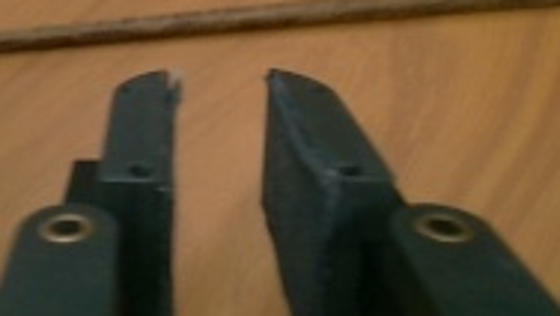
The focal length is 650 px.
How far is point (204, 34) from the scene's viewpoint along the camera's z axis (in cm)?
17.0

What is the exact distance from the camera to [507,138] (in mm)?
164

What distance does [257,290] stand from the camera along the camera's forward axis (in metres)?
0.143

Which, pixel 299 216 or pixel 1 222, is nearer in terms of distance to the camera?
pixel 299 216

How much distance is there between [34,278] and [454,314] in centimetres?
3.9

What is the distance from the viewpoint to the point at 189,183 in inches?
5.95

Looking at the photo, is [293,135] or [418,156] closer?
[293,135]

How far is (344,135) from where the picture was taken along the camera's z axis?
0.285 ft

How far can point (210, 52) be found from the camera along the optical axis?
167mm

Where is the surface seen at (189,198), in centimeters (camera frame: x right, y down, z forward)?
(-2.1, 0.9, 15.0)

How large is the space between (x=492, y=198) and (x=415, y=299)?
3.79 inches

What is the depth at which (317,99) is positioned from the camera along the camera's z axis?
0.096 m

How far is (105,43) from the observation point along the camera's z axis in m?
0.166

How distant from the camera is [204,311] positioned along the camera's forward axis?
140 mm

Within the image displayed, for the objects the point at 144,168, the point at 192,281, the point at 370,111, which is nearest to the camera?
the point at 144,168

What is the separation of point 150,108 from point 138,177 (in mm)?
16

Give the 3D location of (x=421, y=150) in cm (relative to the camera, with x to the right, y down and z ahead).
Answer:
(3.2, -0.2, 16.1)

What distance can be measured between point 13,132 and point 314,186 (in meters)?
0.100

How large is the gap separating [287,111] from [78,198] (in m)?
0.031

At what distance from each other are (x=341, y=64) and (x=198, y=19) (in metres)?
0.039

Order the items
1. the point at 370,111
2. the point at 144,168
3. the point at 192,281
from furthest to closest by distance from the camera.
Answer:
the point at 370,111
the point at 192,281
the point at 144,168

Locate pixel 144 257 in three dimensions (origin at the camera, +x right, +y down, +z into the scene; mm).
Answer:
(-16, 12, 77)

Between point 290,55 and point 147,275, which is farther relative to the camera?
point 290,55
